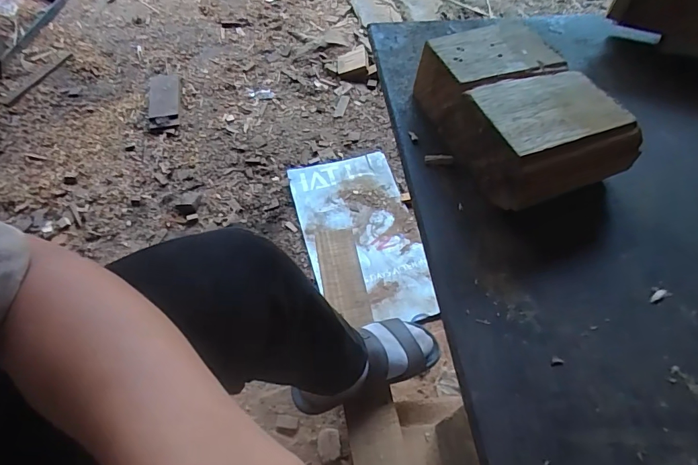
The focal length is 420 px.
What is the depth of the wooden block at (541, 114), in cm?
23.3
